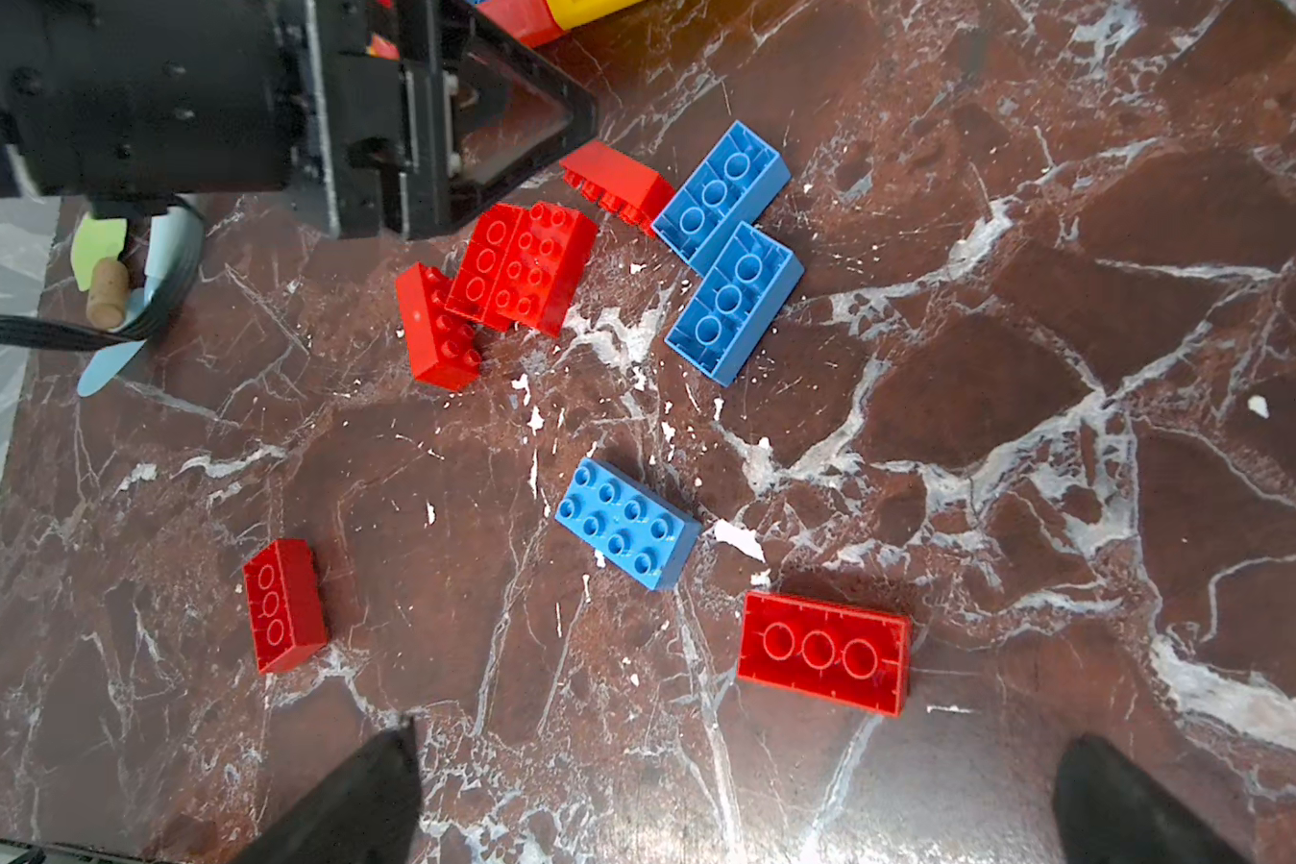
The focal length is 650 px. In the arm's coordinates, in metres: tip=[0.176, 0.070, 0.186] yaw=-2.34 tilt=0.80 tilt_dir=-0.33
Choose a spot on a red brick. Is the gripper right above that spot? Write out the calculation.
Red brick: at (823, 652)
Going straight down, the gripper lands at: (908, 647)
Offset right in the picture ≈ -0.032 m
Offset up in the picture ≈ -0.003 m
Picture right, in the arm's axes = (cos(yaw), sin(yaw)) = (cos(-2.34), sin(-2.34)) = (-0.696, -0.718)
Picture up, in the arm's axes = (-sin(yaw), cos(yaw)) = (0.718, -0.696)
Move = offset right × picture right + offset up × picture up = -0.032 × (-0.696, -0.718) + (-0.003) × (0.718, -0.696) = (0.020, 0.025) m
New position = tip + move = (0.176, 0.070) + (0.020, 0.025) = (0.196, 0.095) m
Length of the move = √(0.020² + 0.025²) = 0.032 m
Lined up (within 0.02 m)? 0.032 ≥ 0.02, so no
